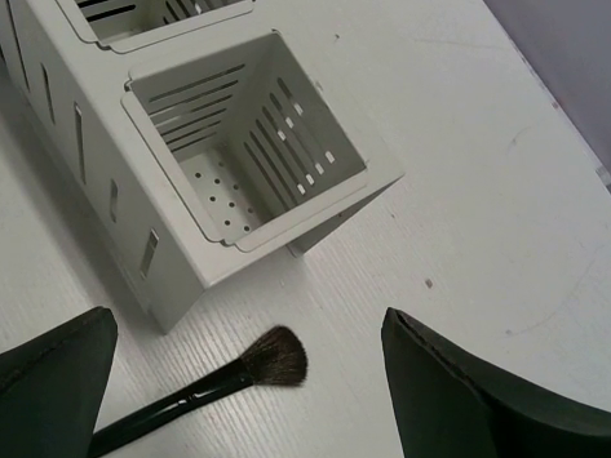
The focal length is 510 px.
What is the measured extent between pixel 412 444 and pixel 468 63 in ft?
1.34

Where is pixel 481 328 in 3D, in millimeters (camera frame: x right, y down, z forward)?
(128, 73, 376)

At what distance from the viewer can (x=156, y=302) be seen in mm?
266

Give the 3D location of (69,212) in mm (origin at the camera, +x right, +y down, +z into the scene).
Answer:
(-143, -10, 297)

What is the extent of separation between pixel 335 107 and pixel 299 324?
15.3 centimetres

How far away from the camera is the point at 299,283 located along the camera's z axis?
336 mm

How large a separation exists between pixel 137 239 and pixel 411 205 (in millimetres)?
224

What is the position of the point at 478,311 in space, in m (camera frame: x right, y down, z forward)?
(0.128, 0.062, 0.380)

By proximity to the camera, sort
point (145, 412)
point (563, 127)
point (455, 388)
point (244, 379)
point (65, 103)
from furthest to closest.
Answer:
point (563, 127) → point (244, 379) → point (145, 412) → point (65, 103) → point (455, 388)

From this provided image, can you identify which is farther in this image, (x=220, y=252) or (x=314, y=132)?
(x=314, y=132)

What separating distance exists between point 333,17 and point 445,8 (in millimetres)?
115

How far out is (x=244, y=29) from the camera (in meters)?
0.22

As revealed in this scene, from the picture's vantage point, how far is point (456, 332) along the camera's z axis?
36.7 cm

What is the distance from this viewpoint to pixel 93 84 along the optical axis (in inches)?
7.51

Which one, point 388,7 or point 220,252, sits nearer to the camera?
point 220,252

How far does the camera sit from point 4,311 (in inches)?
10.51

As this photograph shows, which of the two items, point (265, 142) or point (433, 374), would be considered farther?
point (265, 142)

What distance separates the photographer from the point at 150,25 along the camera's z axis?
1.056ft

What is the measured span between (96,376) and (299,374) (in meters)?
0.19

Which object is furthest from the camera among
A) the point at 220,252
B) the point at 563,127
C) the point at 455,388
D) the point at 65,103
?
the point at 563,127

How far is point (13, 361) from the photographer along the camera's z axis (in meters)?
0.10

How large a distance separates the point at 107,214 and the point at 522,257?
31.5 centimetres

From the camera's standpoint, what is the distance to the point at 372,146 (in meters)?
0.23
